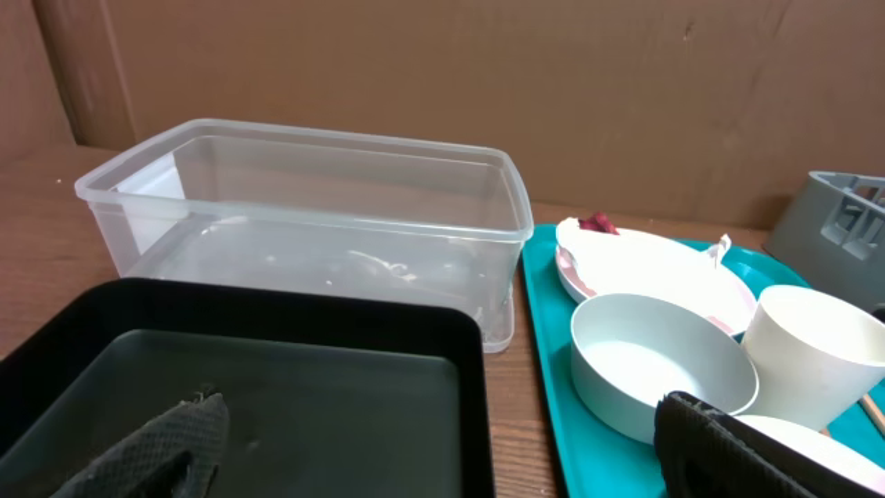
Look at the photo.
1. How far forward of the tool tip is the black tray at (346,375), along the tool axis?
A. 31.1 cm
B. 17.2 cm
B.
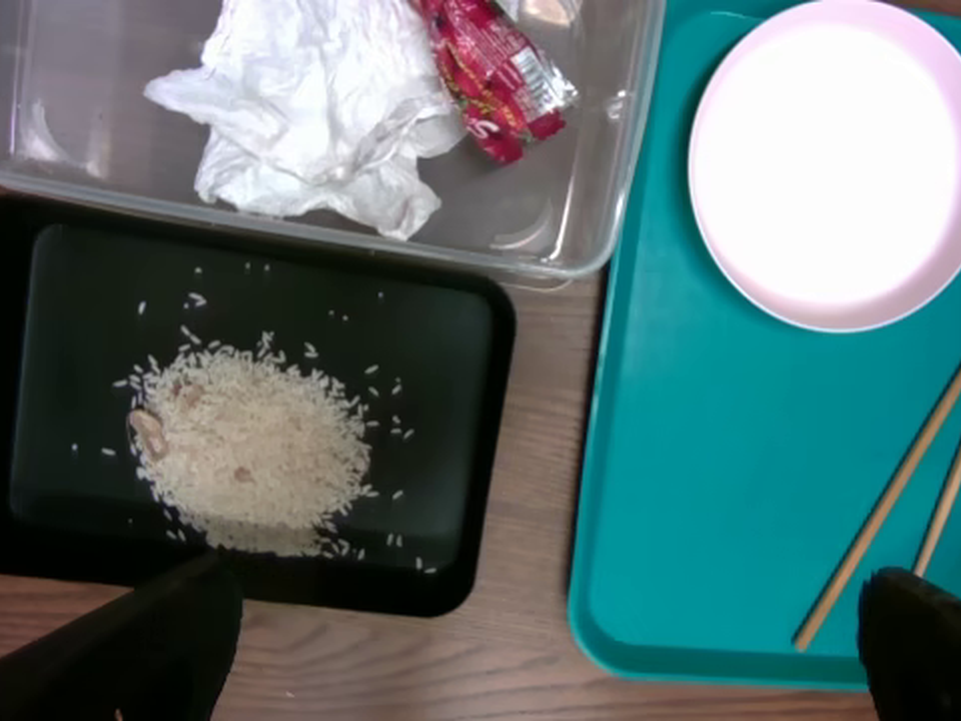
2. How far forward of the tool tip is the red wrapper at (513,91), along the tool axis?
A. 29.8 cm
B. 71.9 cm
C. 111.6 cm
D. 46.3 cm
A.
